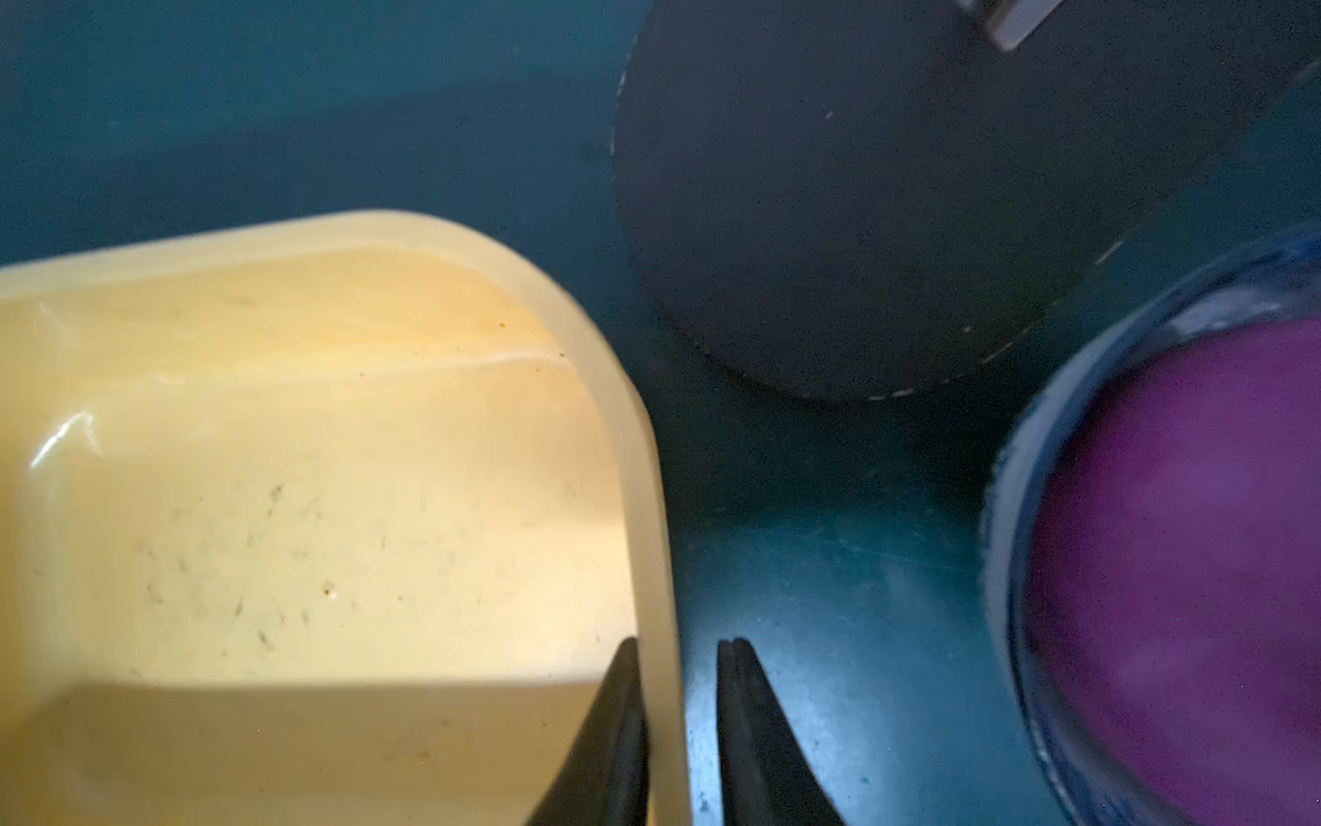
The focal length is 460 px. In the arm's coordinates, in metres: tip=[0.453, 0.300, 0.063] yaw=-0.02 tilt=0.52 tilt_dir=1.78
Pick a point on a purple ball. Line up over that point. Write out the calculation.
Purple ball: pixel (1180, 544)
Where the gripper would land: (675, 668)
Error right in the image: about 0.079 m
Error up in the image: about 0.031 m
Image right, in the arm's axes = (cos(yaw), sin(yaw)) = (cos(-0.02), sin(-0.02)) = (1.000, -0.020)
Image up, in the arm's axes = (-sin(yaw), cos(yaw)) = (0.020, 1.000)
Move = error right * image right + error up * image up = 0.079 * (1.000, -0.020) + 0.031 * (0.020, 1.000) = (0.080, 0.029) m
Target = tip + move = (0.453, 0.300) + (0.080, 0.029) = (0.533, 0.329) m
Distance to move = sqrt(0.080^2 + 0.029^2) = 0.085 m
Already lined up (within 0.02 m)? 0.085 >= 0.02, so no
